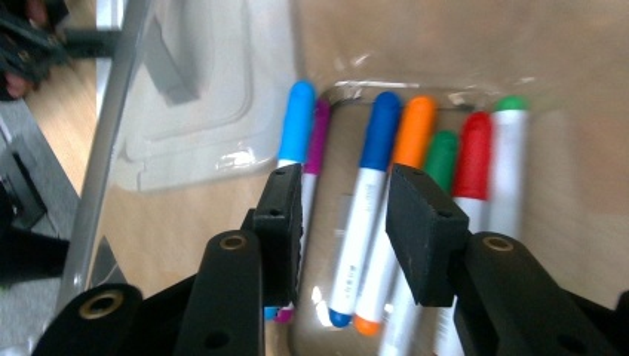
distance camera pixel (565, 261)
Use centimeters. approximately 16.6 centimeters
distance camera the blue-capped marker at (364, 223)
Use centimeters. approximately 17.7 centimeters
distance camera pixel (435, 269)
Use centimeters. approximately 7.5 centimeters
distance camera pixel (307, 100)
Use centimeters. approximately 18.1 centimeters
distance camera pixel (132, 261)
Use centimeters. approximately 24.0 centimeters
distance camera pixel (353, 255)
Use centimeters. approximately 17.5 centimeters
